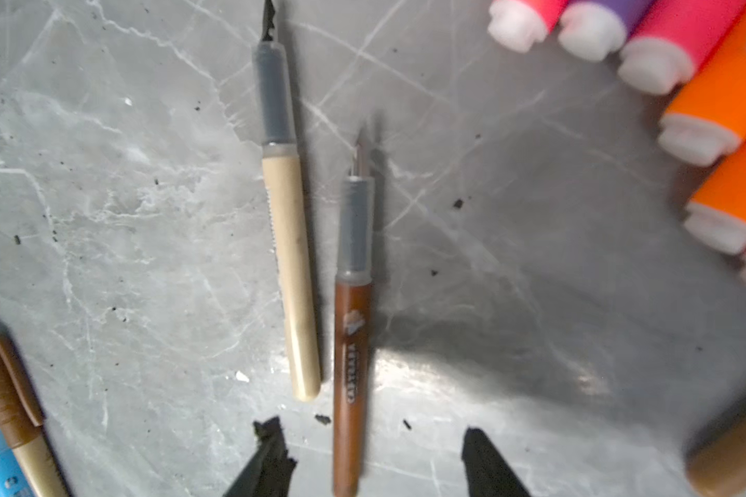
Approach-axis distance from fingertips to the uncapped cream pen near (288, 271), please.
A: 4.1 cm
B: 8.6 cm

A

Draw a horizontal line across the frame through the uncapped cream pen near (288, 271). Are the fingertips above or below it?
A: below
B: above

A

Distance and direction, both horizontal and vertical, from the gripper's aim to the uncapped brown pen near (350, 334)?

left: 0.5 cm; up: 1.5 cm

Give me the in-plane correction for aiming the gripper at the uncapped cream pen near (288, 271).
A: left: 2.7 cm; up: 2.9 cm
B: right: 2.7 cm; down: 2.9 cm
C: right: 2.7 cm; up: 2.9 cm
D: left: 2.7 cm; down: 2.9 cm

A

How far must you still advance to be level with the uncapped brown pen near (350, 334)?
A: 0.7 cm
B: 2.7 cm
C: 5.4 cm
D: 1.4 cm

B

